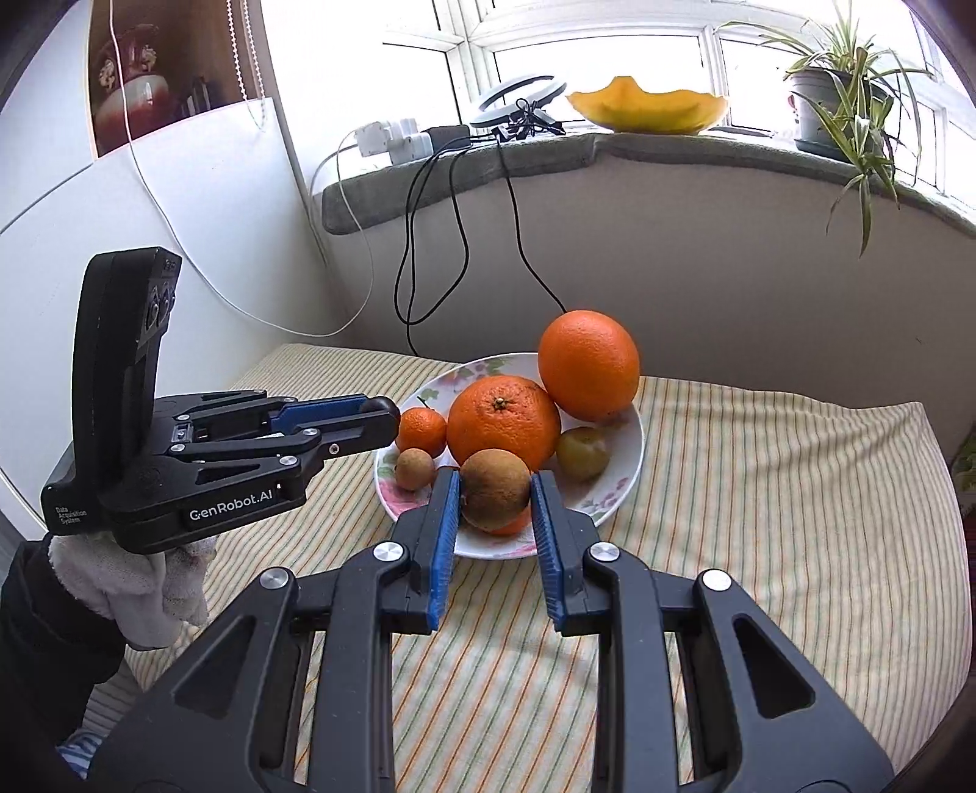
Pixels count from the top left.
ok so the yellow-green fruit @ (581, 450) and the sill @ (377, 194), which one is further away from the camera in this shot
Tell me briefly. Farther: the sill
How wide does the yellow-green fruit @ (581, 450) measure in cm? Tell me briefly. Around 3.1 cm, I'd say.
Depth reading at the brown fruit @ (496, 477) in cm? Tell me briefly. Depth: 11.6 cm.
